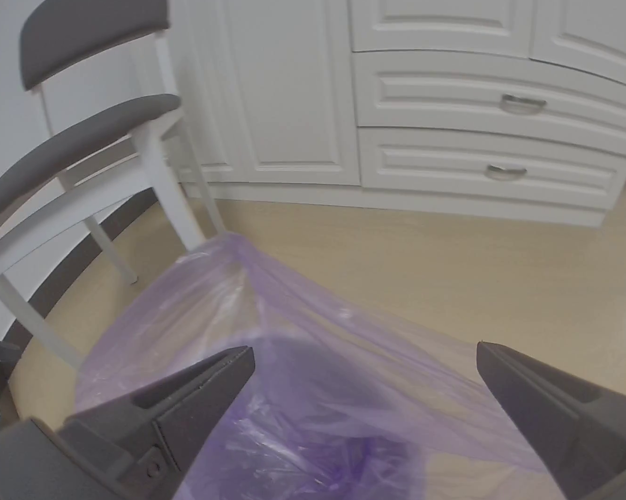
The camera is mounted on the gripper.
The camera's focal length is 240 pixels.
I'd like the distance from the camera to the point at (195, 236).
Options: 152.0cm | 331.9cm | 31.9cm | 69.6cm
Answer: 31.9cm
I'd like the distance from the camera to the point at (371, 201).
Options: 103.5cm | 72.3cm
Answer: 72.3cm
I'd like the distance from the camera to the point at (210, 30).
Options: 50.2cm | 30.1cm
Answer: 50.2cm
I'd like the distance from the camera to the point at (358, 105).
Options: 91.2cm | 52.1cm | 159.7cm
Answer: 52.1cm
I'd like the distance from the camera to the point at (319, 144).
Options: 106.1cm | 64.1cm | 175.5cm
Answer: 64.1cm
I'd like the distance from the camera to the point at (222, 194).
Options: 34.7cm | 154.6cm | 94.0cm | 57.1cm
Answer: 94.0cm
